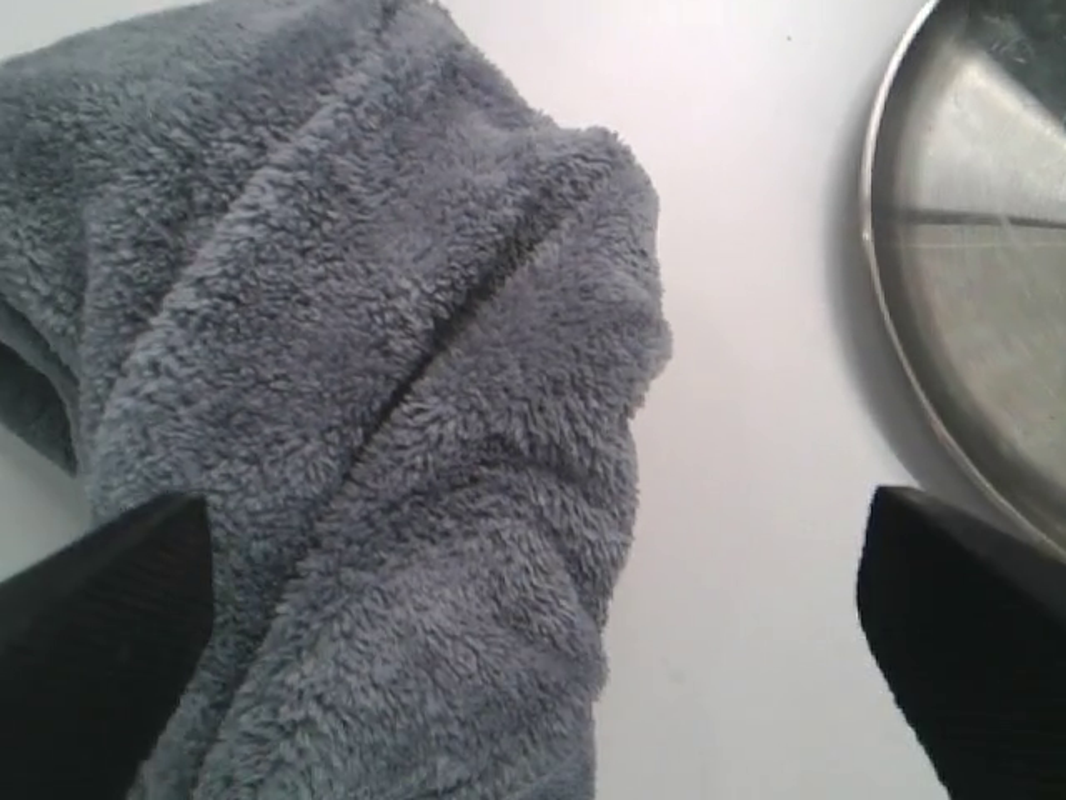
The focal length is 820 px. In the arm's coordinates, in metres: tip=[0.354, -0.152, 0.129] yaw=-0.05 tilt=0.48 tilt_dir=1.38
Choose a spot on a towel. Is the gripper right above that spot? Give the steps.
Towel: at (382, 415)
Spot straight below the gripper: (520, 547)
Offset right in the picture: about -0.028 m
Offset up in the picture: about 0.027 m
Picture right, in the arm's axes = (cos(yaw), sin(yaw)) = (cos(-0.05), sin(-0.05)) = (0.999, -0.050)
Picture up, in the arm's axes = (-sin(yaw), cos(yaw)) = (0.050, 0.999)
Move = offset right * picture right + offset up * picture up = -0.028 * (0.999, -0.050) + 0.027 * (0.050, 0.999) = (-0.027, 0.028) m
Target = tip + move = (0.354, -0.152) + (-0.027, 0.028) = (0.327, -0.124) m
Length of the move = sqrt((-0.027)^2 + 0.028^2) = 0.039 m
Lined up (within 0.02 m)? 0.039 >= 0.02, so no
